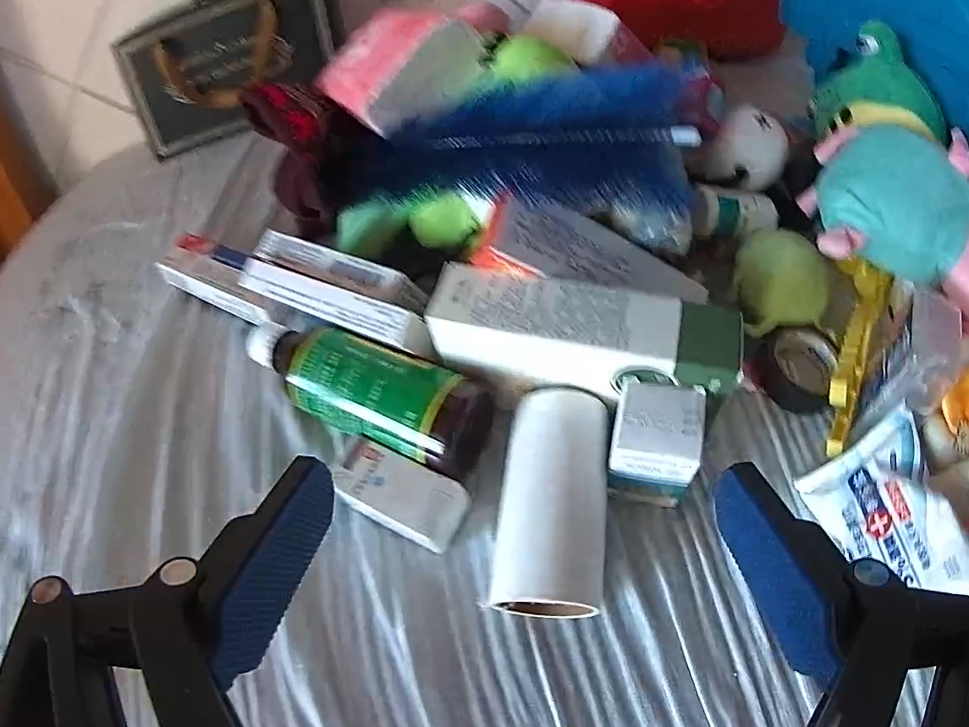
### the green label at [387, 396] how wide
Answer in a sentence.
A grasp on the green label at [387, 396] requires a jaw opening of about 4.7 cm.

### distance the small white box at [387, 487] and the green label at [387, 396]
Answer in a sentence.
The actual distance between the small white box at [387, 487] and the green label at [387, 396] is close to 4.6 cm.

